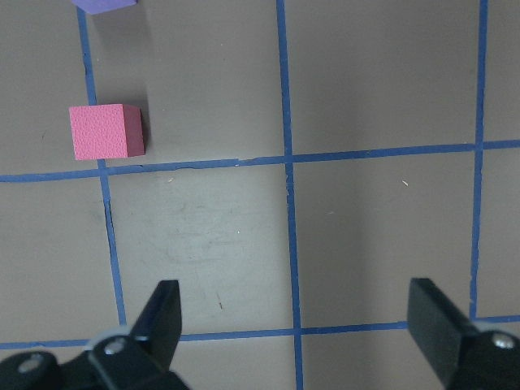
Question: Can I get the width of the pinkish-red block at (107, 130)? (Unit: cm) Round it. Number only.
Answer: 8

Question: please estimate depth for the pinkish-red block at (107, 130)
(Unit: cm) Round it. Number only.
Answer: 42

